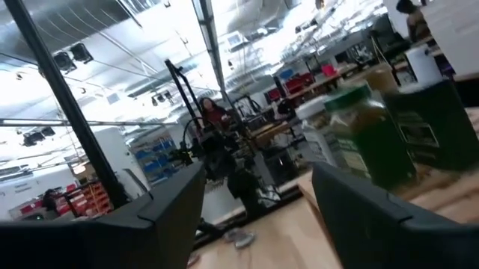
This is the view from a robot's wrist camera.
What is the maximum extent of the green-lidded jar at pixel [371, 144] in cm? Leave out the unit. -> 10.1
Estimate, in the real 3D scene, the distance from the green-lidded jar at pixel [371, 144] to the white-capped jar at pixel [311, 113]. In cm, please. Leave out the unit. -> 8.5
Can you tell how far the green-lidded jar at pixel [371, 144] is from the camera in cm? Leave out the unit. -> 22.2
